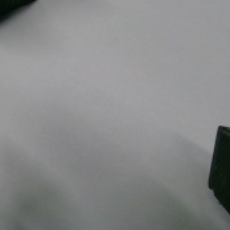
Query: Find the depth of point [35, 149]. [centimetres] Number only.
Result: 12.1
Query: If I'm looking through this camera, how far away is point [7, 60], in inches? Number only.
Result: 5.8
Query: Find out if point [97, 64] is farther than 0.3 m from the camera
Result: nope
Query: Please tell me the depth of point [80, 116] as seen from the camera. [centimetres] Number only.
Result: 13.3
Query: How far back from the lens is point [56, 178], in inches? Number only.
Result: 4.5
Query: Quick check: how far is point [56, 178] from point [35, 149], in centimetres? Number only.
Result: 1.6
